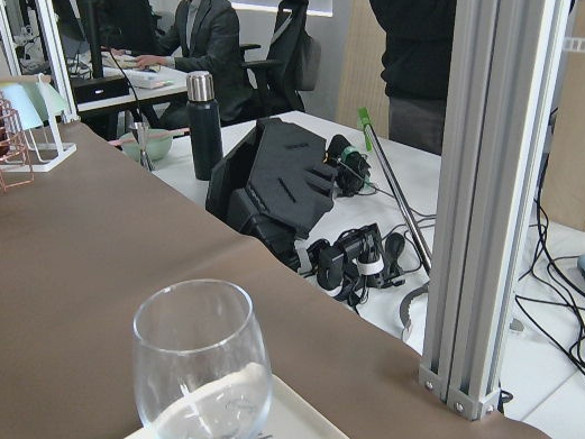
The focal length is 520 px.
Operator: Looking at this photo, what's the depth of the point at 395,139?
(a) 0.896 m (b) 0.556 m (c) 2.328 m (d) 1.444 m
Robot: d
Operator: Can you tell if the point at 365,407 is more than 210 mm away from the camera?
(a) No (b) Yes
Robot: b
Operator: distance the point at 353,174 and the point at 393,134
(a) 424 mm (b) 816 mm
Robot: a
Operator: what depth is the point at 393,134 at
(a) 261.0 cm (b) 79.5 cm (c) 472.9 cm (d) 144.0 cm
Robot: d
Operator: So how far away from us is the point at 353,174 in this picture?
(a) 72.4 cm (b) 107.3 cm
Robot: b
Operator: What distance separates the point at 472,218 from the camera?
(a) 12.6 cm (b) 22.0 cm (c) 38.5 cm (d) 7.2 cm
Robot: c
